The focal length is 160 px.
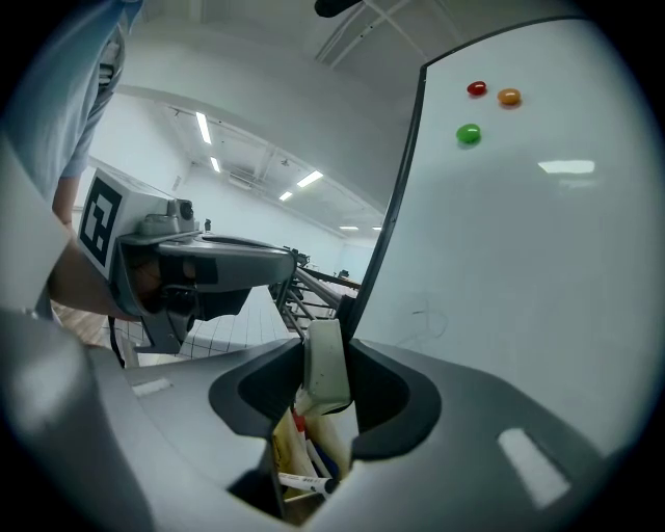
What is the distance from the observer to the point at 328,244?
5.53 meters

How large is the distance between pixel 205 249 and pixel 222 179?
6241mm

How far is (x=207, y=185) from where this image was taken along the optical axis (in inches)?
163.96

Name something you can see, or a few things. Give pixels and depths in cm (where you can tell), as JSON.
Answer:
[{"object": "whiteboard", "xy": [520, 261]}, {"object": "eraser", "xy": [324, 369], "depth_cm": 8.8}, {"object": "box", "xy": [292, 452]}]

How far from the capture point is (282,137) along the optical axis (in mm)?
1327

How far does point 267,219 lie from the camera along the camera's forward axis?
4.95 meters

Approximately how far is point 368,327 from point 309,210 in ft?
17.56

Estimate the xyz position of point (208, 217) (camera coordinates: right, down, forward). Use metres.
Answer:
(-4.072, -1.507, 4.307)

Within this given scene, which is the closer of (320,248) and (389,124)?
(389,124)

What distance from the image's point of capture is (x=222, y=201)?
441.9 centimetres

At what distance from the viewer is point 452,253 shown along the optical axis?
0.389ft

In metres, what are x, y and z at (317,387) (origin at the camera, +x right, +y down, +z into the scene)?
(-0.008, 0.075, 0.080)

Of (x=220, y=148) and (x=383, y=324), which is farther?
(x=220, y=148)

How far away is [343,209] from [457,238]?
534.9 cm

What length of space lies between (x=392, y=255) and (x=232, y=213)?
5.75 metres

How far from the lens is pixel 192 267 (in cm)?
8.4

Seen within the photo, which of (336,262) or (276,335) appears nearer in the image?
(276,335)

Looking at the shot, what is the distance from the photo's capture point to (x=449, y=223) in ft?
0.41
